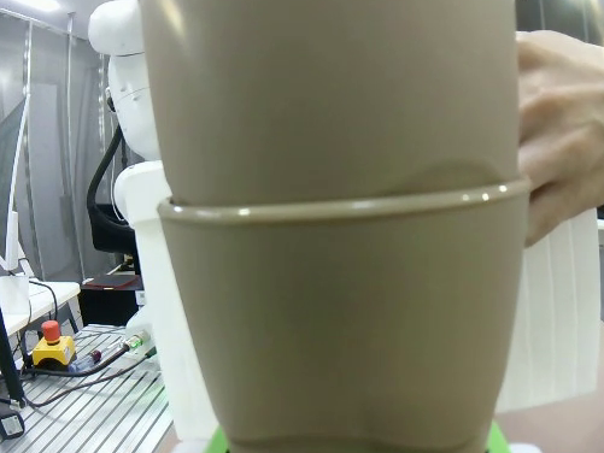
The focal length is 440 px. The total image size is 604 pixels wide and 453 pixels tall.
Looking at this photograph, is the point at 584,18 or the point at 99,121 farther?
the point at 584,18

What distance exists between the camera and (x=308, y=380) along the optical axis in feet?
0.222

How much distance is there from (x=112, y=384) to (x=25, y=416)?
0.606ft

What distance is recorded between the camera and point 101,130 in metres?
4.020

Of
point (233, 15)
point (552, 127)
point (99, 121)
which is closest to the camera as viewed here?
point (233, 15)

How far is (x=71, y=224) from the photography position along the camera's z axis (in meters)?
3.597

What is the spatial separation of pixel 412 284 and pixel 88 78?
4.453m

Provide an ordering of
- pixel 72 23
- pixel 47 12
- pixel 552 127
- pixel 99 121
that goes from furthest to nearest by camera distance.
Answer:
1. pixel 99 121
2. pixel 72 23
3. pixel 47 12
4. pixel 552 127

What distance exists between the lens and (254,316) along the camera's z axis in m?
0.066

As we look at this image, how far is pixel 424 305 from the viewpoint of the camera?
0.063m

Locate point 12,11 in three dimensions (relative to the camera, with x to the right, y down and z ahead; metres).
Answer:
(-2.192, -1.667, 2.466)

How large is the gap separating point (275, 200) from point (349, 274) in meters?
0.015

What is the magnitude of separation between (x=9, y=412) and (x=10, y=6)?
3244 mm

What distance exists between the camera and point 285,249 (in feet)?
0.200

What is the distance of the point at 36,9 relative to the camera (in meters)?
2.745

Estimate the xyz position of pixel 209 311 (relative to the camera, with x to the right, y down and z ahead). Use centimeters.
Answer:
(-1.6, 1.4, 7.1)

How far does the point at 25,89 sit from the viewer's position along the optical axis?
2.819 m

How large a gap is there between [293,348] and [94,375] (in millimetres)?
851

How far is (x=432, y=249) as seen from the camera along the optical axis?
6.0 centimetres

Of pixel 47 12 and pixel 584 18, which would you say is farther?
pixel 584 18

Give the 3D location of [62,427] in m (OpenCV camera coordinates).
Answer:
(-0.406, 0.321, 0.587)

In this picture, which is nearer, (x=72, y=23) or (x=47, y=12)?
(x=47, y=12)

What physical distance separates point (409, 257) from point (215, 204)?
0.030m
